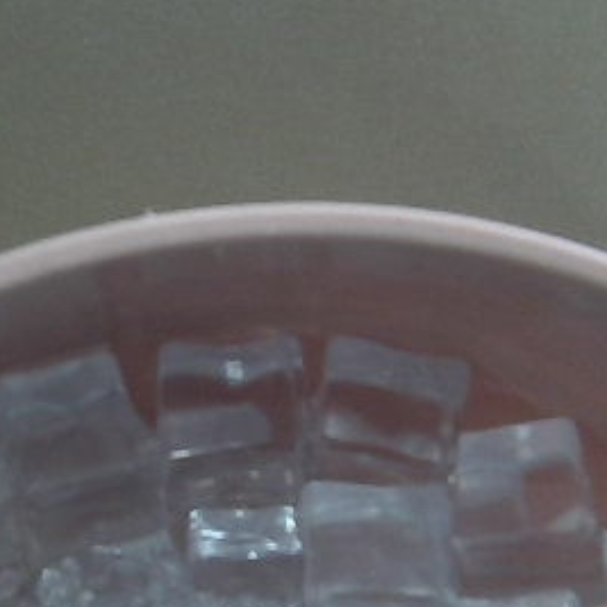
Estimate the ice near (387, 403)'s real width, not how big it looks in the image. Roughly 2 centimeters
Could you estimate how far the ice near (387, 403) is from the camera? Roughly 17 centimeters
